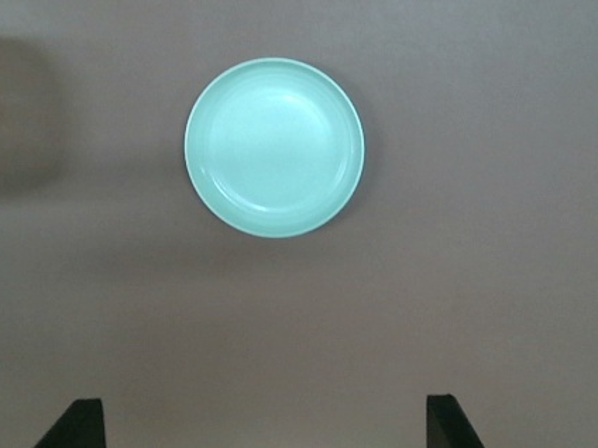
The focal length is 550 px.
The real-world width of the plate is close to 19.7 cm.
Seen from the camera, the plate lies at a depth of 61.1 cm.
